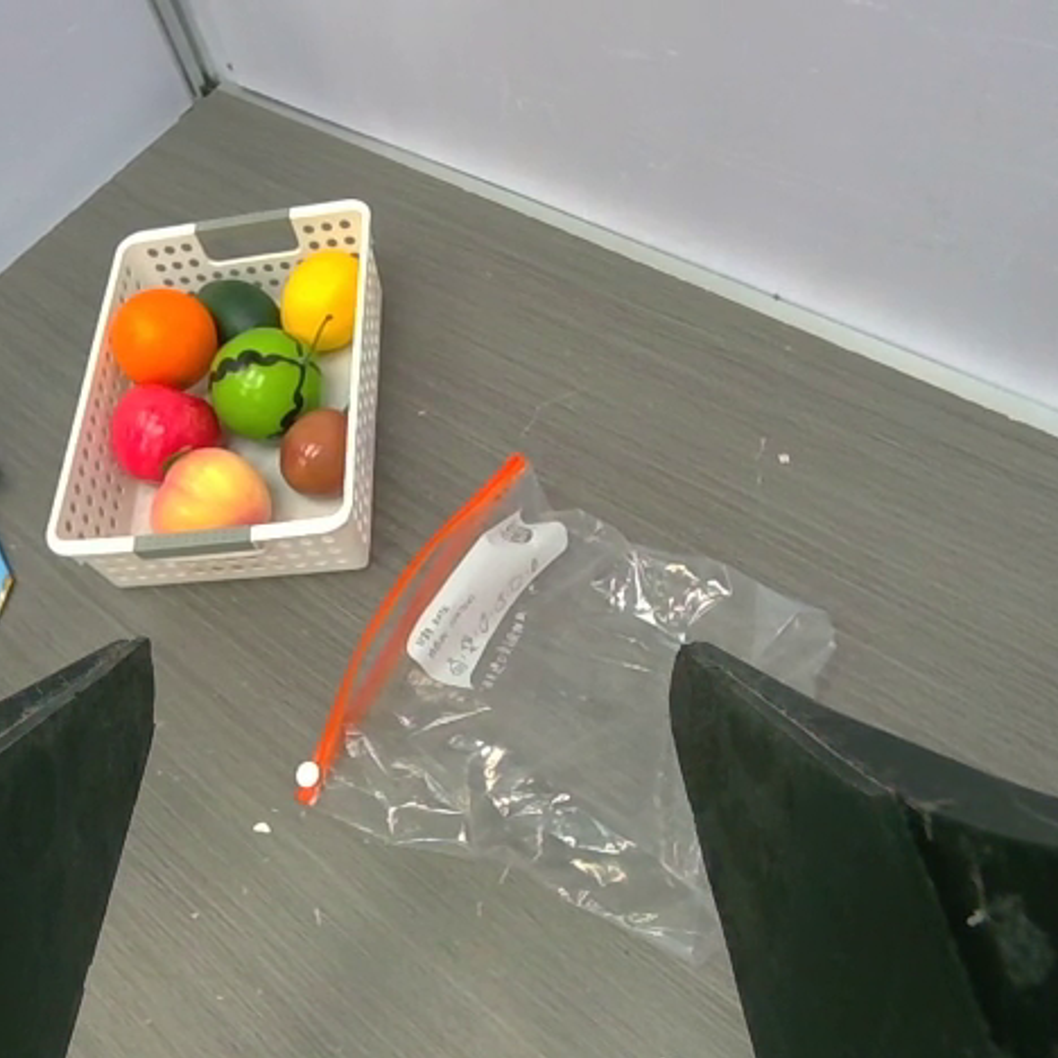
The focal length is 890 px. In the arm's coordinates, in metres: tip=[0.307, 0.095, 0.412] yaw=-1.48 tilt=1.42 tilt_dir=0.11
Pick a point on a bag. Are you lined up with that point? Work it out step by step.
Bag: at (496, 733)
Spot straight below the gripper: (528, 953)
Offset right in the picture ~ -0.012 m
Offset up in the picture ~ 0.125 m
Picture right, in the arm's axes = (cos(yaw), sin(yaw)) = (cos(-1.48), sin(-1.48)) = (0.091, -0.996)
Picture up, in the arm's axes = (-sin(yaw), cos(yaw)) = (0.996, 0.091)
Move = offset right * picture right + offset up * picture up = -0.012 * (0.091, -0.996) + 0.125 * (0.996, 0.091) = (0.123, 0.023) m
New position = tip + move = (0.307, 0.095) + (0.123, 0.023) = (0.430, 0.118) m
Length of the move = sqrt(0.123**2 + 0.023**2) = 0.125 m
Lined up (within 0.02 m)? 0.125 >= 0.02, so no
